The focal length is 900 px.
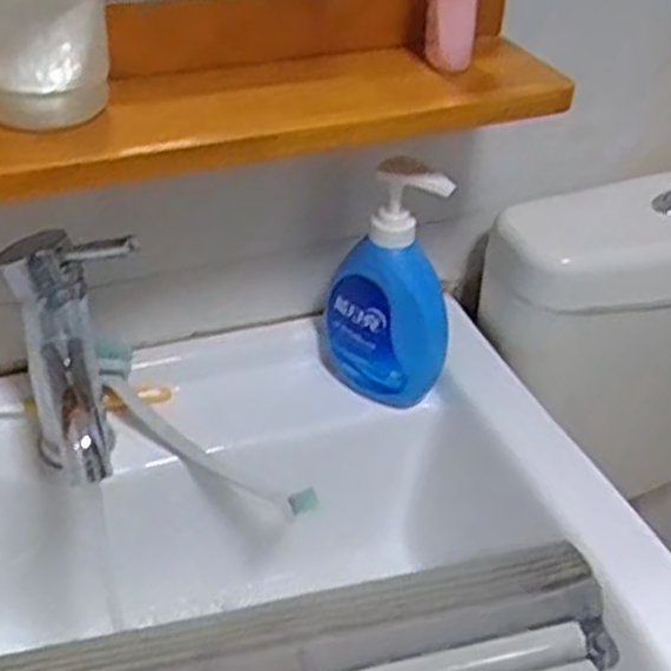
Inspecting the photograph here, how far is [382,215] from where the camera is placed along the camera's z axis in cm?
69.0

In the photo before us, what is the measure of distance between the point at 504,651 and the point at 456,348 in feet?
1.313

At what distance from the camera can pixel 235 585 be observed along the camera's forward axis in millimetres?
813

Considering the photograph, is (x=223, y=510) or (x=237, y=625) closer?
(x=237, y=625)

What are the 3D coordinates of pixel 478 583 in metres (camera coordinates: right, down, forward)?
(0.072, 0.124, 0.454)

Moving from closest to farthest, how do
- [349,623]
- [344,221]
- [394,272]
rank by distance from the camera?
[349,623]
[394,272]
[344,221]

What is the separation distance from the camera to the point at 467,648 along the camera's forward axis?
43.9 centimetres

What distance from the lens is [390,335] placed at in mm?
728

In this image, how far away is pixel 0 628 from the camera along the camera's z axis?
2.448 ft

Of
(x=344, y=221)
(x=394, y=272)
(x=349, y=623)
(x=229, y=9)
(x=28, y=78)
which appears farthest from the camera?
(x=344, y=221)

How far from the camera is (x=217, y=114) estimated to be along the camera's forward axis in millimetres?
564

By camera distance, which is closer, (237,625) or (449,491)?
(237,625)

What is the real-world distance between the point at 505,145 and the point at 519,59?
9.8 centimetres

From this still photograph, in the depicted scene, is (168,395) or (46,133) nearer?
(46,133)

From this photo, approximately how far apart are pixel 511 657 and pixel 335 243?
1.415 feet

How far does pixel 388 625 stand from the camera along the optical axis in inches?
17.38

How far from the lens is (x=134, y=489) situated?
744mm

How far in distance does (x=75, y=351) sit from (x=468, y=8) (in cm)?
35.5

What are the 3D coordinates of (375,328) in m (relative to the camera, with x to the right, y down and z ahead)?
(0.033, -0.006, 0.733)

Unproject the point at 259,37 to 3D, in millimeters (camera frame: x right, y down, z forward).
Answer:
(-53, -206, 616)

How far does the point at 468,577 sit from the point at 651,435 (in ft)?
3.781

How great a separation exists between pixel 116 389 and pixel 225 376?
4.26 inches

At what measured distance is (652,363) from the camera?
1.375 m
